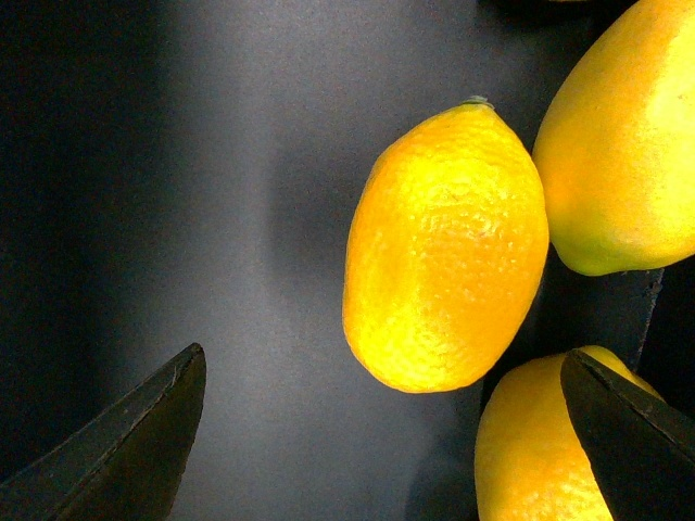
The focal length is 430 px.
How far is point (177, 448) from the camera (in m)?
0.086
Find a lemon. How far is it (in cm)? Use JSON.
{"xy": [446, 250], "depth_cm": 10.1}
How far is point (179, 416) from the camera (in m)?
0.085
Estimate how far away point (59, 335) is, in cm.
17.9
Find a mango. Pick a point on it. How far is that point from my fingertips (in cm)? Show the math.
Where the fingertips would meet: pixel (381, 362), depth ≈ 10.0 cm
Mango: pixel (619, 141), depth ≈ 10.0 cm
Forward = object depth − fingertip depth = 10.0 − 10.0 = 0.0 cm
Right of the fingertips ≈ 5.6 cm
Down from the fingertips ≈ -5.2 cm
Straight-line distance = √(forward² + right² + down²) = √(0.0² + 5.6² + (-5.2)²) = 7.6 cm
